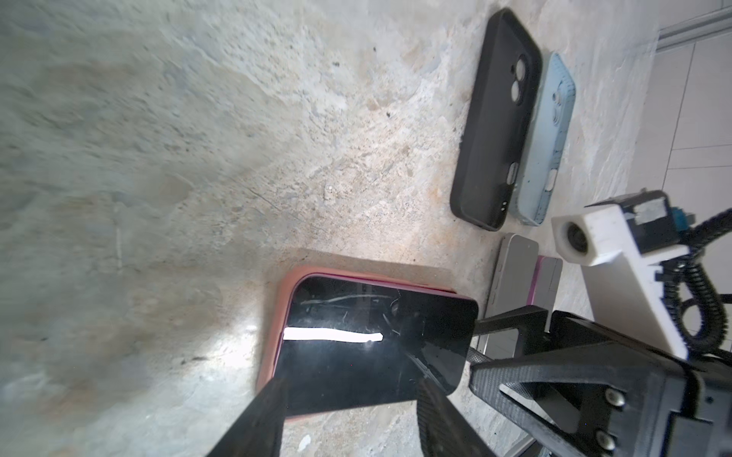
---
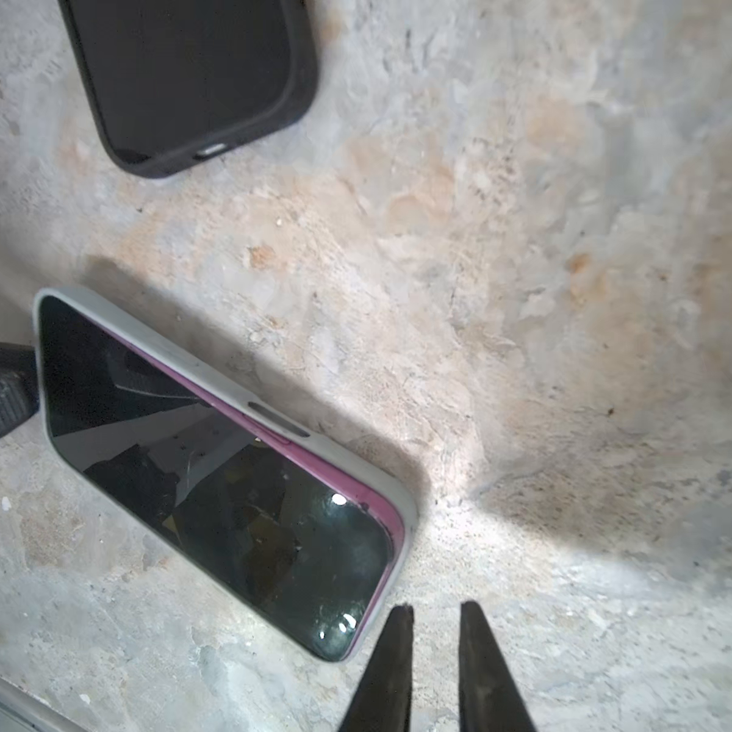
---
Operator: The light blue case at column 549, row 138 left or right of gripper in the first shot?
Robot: Right
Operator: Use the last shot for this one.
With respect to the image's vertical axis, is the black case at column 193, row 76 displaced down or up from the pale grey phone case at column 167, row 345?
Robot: Up
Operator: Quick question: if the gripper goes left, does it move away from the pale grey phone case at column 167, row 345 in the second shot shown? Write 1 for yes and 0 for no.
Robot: 0
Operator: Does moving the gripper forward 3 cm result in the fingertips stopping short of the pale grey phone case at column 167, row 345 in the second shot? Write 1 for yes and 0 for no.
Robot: 1
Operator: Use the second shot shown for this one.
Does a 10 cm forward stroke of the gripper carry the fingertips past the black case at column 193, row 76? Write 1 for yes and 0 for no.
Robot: 1
